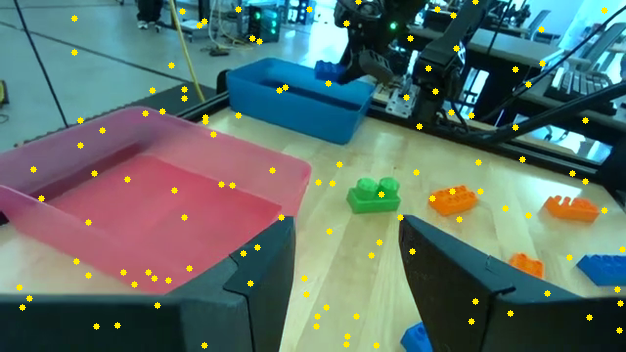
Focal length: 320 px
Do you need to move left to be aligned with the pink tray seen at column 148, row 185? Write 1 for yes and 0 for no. 1
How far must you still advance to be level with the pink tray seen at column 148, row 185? 26.1 cm.
